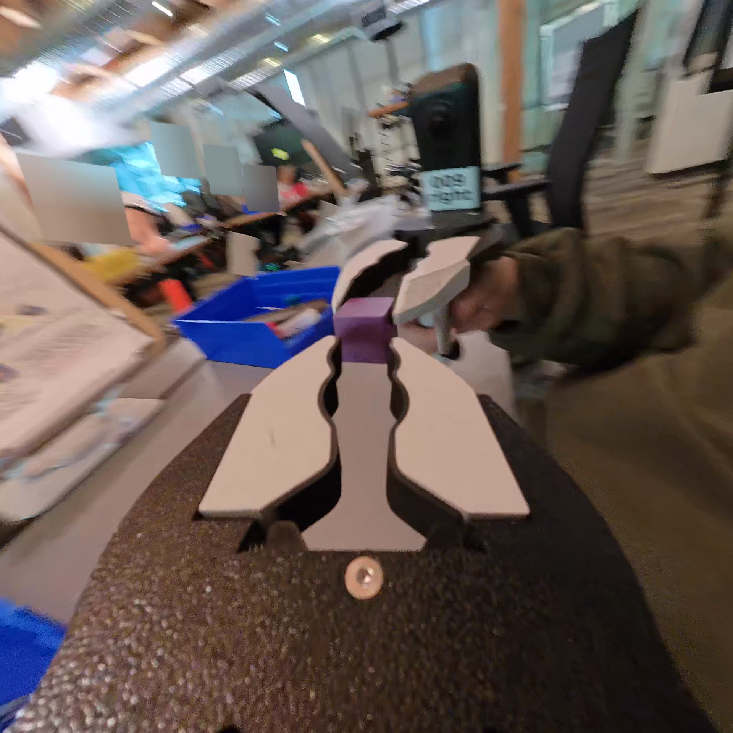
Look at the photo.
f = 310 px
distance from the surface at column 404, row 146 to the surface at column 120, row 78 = 4.76 metres
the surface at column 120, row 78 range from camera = 4.84 metres
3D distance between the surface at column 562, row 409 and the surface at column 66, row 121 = 7.82 metres
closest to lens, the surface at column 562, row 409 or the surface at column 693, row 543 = the surface at column 693, row 543
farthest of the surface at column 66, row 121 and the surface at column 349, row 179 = the surface at column 66, row 121
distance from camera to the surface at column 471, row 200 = 0.23 metres
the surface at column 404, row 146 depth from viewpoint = 3.95 metres
